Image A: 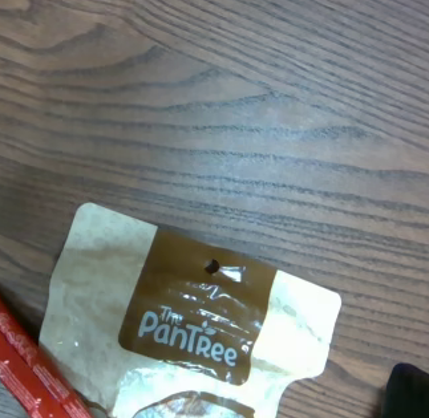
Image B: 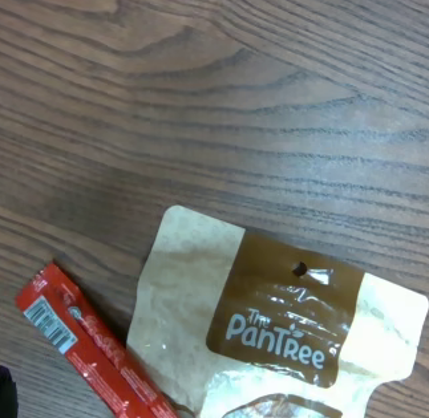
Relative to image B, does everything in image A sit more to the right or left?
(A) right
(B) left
B
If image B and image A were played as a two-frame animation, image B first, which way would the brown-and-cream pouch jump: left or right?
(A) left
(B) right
A
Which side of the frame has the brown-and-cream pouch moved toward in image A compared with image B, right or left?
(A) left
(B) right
A
